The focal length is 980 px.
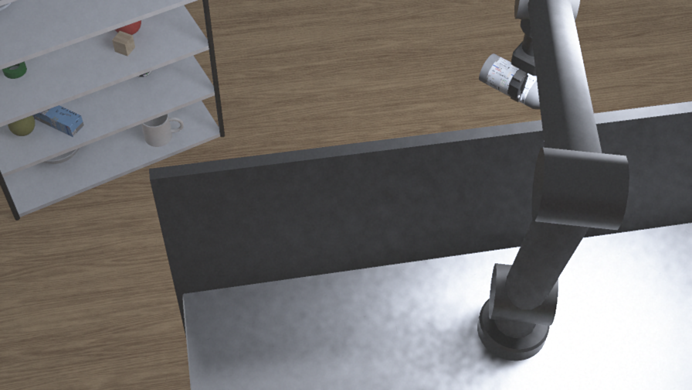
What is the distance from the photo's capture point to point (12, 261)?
97.79 inches

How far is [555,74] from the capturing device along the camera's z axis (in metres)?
1.282

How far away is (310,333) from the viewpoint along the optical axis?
1575mm

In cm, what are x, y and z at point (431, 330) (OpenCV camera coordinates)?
(13.8, 21.9, 158.2)

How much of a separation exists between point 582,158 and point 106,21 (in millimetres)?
1485

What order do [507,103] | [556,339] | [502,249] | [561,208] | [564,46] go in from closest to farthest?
[561,208]
[564,46]
[556,339]
[502,249]
[507,103]

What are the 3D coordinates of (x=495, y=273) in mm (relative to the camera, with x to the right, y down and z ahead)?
(227, 119, 1481)

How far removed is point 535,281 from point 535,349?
23.9 cm

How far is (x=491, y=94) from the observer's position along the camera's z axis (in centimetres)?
286.4

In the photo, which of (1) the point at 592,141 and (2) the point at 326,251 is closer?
(1) the point at 592,141

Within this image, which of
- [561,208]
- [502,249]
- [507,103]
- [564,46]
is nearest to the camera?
[561,208]

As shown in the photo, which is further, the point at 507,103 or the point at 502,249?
the point at 507,103

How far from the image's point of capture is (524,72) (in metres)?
1.684

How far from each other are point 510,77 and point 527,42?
106 mm

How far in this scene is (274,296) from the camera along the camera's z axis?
1615 millimetres

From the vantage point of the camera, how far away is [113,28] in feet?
7.448

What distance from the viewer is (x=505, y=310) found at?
146.2 centimetres

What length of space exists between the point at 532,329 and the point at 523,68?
45.0 centimetres

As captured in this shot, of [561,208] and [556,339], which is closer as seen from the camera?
[561,208]

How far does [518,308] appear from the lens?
145.7 cm

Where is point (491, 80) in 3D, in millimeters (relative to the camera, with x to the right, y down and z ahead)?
(261, -206, 1755)

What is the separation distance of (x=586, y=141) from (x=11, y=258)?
1777 millimetres

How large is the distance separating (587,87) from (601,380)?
50.8 cm
